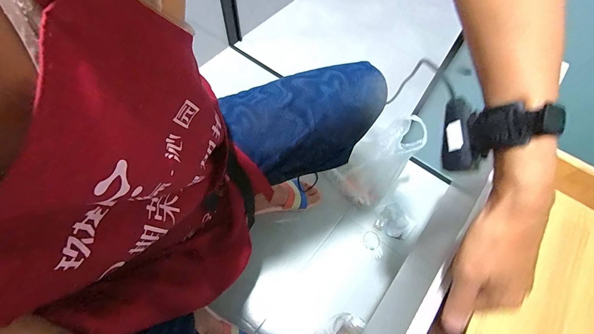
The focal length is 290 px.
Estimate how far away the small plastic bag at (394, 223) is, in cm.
88.5
